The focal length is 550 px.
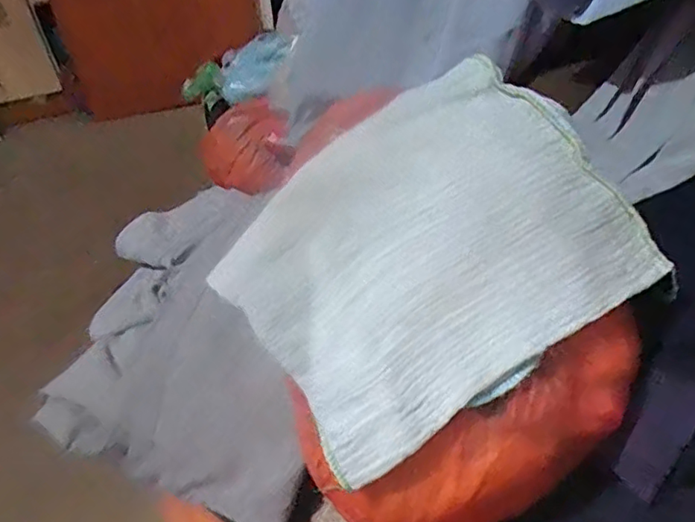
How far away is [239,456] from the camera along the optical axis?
1.333 feet

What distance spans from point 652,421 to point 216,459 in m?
0.295

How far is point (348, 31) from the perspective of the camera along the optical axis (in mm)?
653

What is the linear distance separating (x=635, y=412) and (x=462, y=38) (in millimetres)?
365

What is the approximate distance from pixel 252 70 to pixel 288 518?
85.1 cm

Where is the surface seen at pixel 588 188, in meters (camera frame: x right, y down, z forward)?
(0.146, -0.044, 0.333)

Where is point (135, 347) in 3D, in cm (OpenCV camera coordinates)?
(-17.5, 7.2, 45.6)

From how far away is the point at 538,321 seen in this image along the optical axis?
0.293m

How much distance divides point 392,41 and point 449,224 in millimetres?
396

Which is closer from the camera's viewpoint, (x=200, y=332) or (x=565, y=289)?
(x=565, y=289)

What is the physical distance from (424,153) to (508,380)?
138mm

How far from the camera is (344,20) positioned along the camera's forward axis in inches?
25.51

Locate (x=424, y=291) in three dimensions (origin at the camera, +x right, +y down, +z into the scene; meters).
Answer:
(0.042, 0.017, 0.301)

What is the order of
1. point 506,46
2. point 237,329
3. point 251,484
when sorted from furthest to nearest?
point 506,46
point 237,329
point 251,484

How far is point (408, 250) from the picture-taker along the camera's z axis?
308 millimetres

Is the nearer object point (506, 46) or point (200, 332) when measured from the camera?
point (200, 332)

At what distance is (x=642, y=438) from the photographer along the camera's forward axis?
1.115 ft

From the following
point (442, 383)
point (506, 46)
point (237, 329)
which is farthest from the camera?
point (506, 46)

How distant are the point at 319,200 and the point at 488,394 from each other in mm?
142

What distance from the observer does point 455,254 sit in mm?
304

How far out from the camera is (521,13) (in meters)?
0.495

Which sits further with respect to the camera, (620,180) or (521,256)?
(620,180)

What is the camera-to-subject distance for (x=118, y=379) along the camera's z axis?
0.441 meters
